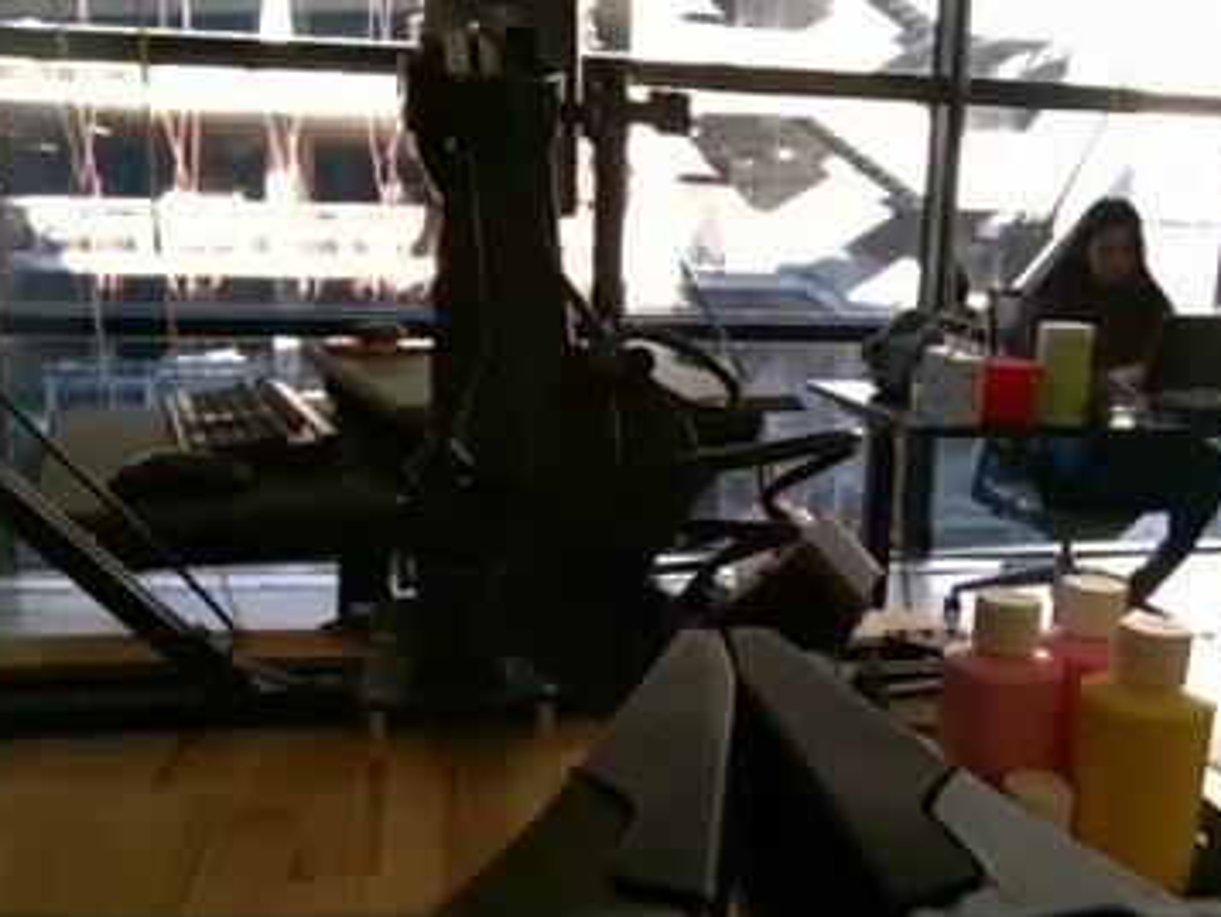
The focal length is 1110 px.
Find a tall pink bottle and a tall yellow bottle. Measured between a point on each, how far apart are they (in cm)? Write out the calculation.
Tall pink bottle: at (993, 716), depth ~ 45.5 cm
Tall yellow bottle: at (1144, 723), depth ~ 42.1 cm
Offset in the image plane ~ 4.7 cm
Depth offset = 45.5 - 42.1 = 3.4 cm
Distance = sqrt(offset in the image plane**2 + depth offset**2) = sqrt(4.7**2 + 3.4**2) = 5.8 cm
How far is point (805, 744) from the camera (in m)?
0.079
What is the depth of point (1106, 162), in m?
3.728
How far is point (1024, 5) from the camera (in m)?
3.584
